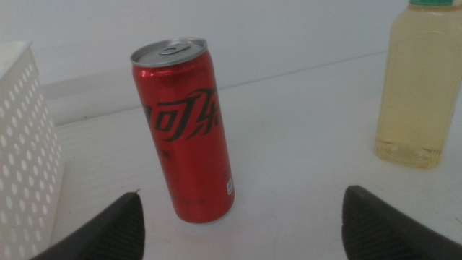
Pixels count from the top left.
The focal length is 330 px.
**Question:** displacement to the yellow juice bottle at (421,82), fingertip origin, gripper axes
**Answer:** Along the gripper's own axes, the yellow juice bottle at (421,82) is offset from the fingertips by 154 mm right, 7 mm up and 166 mm forward.

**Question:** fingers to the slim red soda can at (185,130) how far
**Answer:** Distance from the fingertips to the slim red soda can at (185,130): 111 mm.

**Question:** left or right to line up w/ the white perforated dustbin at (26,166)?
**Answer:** Horizontally, the white perforated dustbin at (26,166) is offset from the gripper to the left.

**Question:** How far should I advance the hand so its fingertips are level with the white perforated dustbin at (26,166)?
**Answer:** The gripper's remaining advance to be level with the white perforated dustbin at (26,166) is 141 mm.

